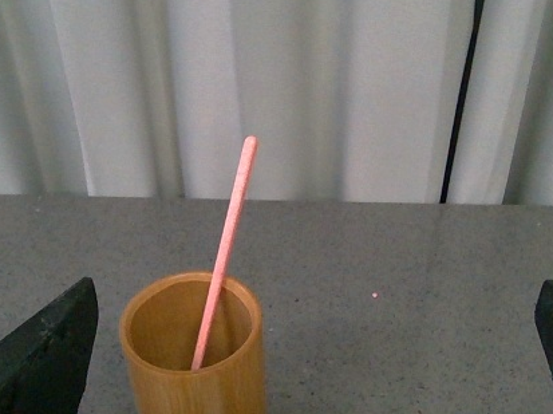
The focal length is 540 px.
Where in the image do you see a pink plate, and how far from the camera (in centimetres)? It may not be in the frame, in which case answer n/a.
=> n/a
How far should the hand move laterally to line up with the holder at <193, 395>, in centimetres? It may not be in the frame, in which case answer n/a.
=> 4.4 cm left.
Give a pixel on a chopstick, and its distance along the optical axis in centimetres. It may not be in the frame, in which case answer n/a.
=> <225, 249>, 32.4 cm
